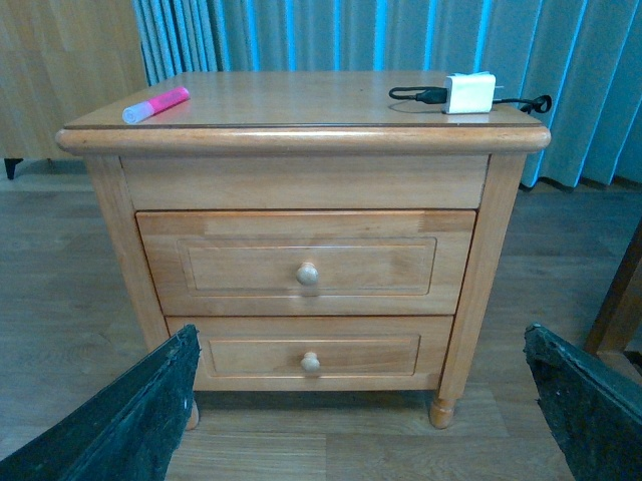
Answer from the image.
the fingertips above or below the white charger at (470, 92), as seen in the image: below
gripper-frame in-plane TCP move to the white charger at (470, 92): 0.147 m right and 0.000 m up
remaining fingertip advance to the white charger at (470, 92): 0.365 m
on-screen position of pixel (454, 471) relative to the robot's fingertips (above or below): below
